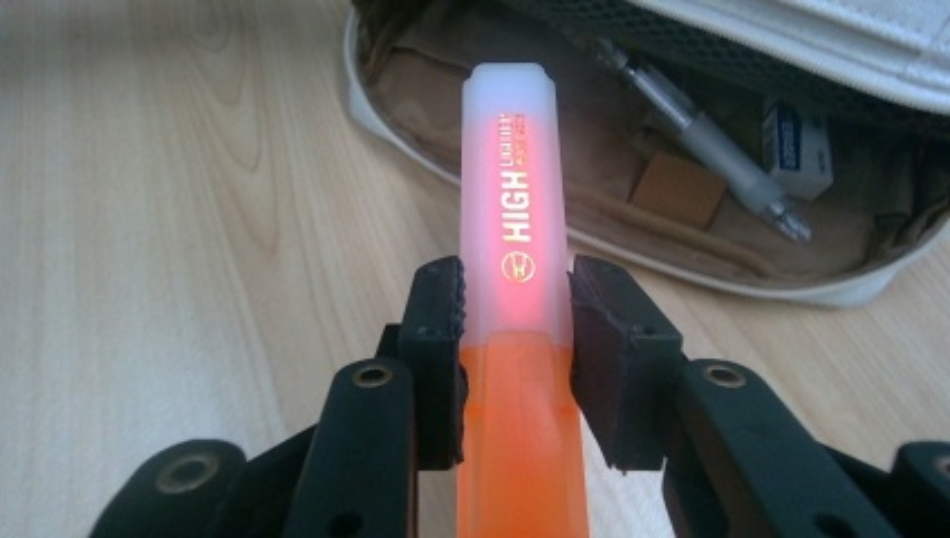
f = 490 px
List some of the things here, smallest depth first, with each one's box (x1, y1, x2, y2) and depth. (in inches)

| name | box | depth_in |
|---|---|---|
| pencil case | [345, 0, 950, 307] | 4.5 |
| silver mechanical pencil | [598, 40, 811, 242] | 6.3 |
| white eraser | [762, 103, 833, 200] | 6.4 |
| brown eraser | [632, 152, 726, 229] | 6.4 |

